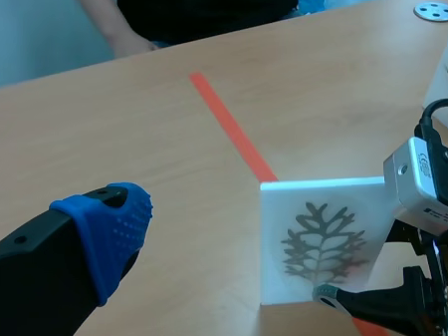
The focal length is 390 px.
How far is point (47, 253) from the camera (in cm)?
7.6
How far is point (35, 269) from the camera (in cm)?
7.4
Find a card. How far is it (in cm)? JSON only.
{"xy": [326, 228], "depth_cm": 26.1}
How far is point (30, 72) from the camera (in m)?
0.928
